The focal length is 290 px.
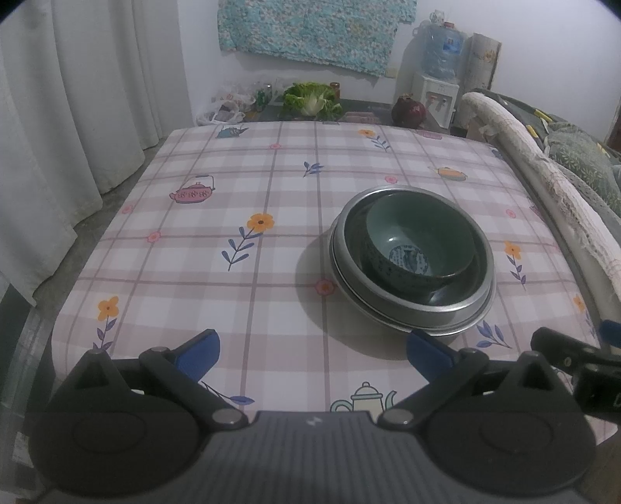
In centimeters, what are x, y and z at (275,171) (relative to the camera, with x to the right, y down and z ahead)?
(-6.1, -15.0, 45.3)

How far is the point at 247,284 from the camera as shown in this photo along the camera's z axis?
30.9cm

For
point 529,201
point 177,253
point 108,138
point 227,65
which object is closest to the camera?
point 177,253

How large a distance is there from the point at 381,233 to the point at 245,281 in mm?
159

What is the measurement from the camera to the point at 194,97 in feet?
4.907

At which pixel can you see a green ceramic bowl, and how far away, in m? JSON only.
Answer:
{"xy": [421, 242], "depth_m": 0.323}

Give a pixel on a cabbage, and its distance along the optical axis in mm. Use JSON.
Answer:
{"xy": [311, 99], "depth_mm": 687}

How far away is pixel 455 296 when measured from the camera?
9.78 inches

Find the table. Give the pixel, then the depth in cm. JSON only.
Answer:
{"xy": [233, 186], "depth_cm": 42.5}

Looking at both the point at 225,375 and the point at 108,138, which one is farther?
the point at 108,138

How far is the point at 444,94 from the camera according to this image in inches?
63.63

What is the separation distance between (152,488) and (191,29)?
1.998 m

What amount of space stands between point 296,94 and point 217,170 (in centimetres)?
40.5

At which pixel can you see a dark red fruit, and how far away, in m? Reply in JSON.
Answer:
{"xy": [408, 111], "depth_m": 0.678}

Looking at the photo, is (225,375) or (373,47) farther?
(373,47)

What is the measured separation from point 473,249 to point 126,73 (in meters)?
1.815

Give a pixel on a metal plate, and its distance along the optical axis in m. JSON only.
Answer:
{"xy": [481, 316], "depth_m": 0.246}

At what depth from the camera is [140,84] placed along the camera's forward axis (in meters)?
1.213

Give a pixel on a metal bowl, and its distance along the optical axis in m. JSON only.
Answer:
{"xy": [462, 301], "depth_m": 0.233}

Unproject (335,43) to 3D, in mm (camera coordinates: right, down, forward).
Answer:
(161, -1565, 1610)

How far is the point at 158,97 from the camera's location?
137.8 cm

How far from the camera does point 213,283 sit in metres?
0.308

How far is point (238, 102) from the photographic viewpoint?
172.4 centimetres
